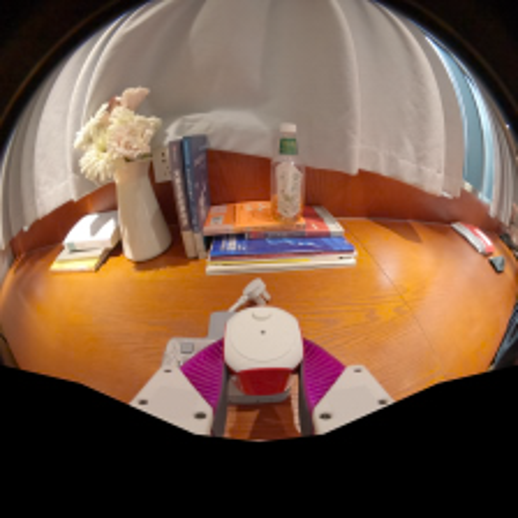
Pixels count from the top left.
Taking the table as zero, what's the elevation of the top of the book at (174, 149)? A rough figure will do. 0.22 m
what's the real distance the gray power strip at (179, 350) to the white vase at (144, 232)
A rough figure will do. 0.28 m
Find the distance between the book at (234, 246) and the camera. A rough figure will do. 0.39 m
